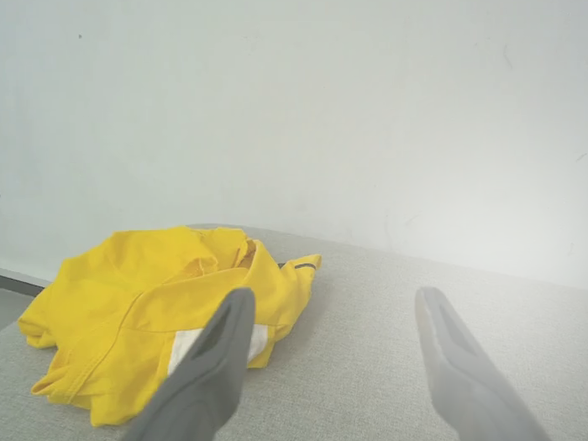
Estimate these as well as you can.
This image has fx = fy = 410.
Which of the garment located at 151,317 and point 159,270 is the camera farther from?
point 159,270
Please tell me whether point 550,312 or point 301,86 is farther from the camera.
point 301,86
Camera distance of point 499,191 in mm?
536
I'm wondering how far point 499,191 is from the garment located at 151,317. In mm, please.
461
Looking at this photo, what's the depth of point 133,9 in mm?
648
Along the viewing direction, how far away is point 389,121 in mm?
562
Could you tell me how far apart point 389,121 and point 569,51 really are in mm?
229
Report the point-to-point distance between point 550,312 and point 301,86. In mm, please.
428
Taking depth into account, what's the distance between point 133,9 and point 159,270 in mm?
461
